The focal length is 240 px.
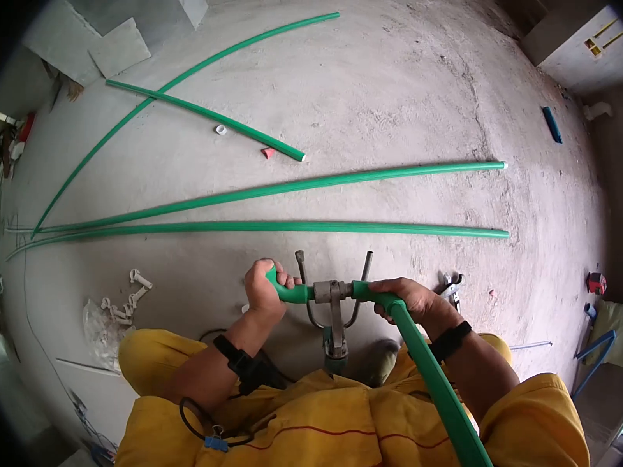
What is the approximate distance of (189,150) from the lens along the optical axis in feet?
2.171

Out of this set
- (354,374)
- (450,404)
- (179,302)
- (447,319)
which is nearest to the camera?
(450,404)

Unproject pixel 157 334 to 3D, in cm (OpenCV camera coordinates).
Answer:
(-26.8, 16.8, 32.2)

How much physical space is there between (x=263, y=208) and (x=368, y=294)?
1.232 ft

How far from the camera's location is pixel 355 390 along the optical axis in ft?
0.845

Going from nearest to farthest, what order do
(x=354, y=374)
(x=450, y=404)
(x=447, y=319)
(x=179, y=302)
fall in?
1. (x=450, y=404)
2. (x=447, y=319)
3. (x=354, y=374)
4. (x=179, y=302)

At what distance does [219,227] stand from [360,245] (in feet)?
1.292

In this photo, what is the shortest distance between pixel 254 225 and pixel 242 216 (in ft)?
0.141

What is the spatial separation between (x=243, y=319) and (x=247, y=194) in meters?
0.401

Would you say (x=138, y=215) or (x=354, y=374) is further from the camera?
(x=138, y=215)

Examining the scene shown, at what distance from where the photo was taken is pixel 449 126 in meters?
0.628

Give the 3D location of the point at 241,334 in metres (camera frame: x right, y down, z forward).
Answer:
(-0.107, 0.152, 0.331)

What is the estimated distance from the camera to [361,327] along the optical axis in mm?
615

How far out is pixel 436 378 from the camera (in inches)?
7.66

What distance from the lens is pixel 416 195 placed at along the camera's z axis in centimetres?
62.8

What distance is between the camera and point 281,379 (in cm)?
57.9

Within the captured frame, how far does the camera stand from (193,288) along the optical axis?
2.126 ft

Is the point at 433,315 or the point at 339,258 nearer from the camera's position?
the point at 433,315

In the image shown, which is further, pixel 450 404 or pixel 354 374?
pixel 354 374

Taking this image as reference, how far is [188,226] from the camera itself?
650 mm

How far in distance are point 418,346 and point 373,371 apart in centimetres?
38.7

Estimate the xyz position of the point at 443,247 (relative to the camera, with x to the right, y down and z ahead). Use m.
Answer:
(0.381, 0.040, 0.618)

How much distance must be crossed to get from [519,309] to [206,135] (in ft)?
4.014
